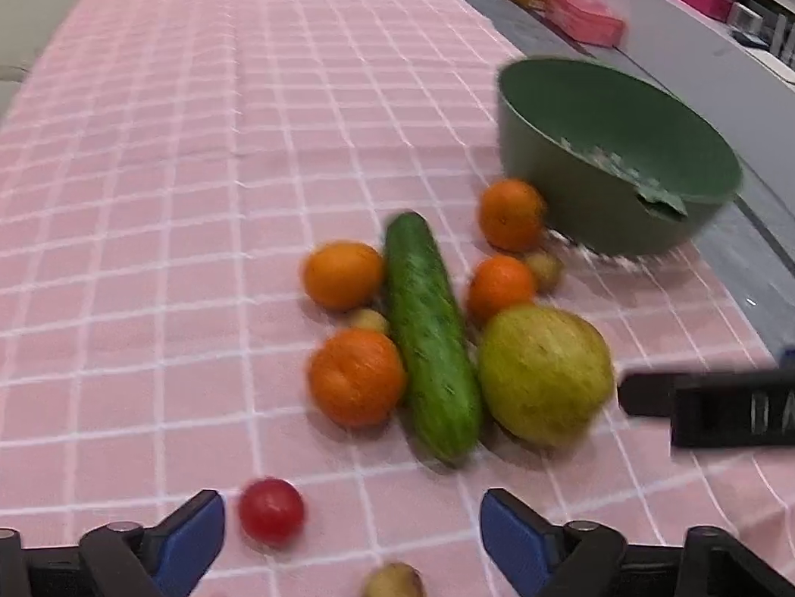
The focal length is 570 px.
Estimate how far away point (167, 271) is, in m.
0.328
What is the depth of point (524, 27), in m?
1.779
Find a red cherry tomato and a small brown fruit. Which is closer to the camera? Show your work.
Red cherry tomato: pixel (270, 510), depth ~ 22.3 cm
Small brown fruit: pixel (391, 595), depth ~ 20.2 cm
Depths: 20.2 < 22.3
Closer to the camera: small brown fruit
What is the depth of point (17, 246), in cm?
33.9
